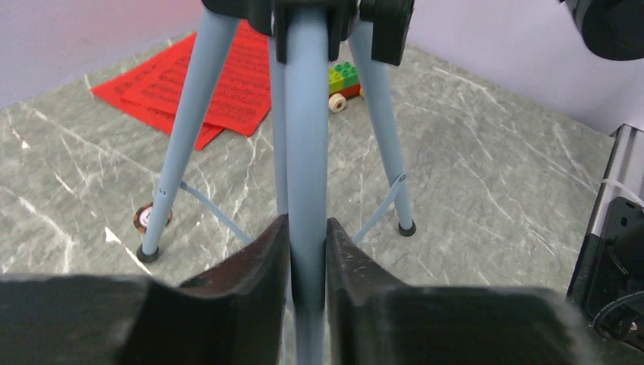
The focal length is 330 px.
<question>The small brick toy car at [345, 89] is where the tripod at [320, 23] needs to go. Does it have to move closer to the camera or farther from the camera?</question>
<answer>farther</answer>
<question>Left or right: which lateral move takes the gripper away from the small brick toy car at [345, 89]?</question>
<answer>left</answer>
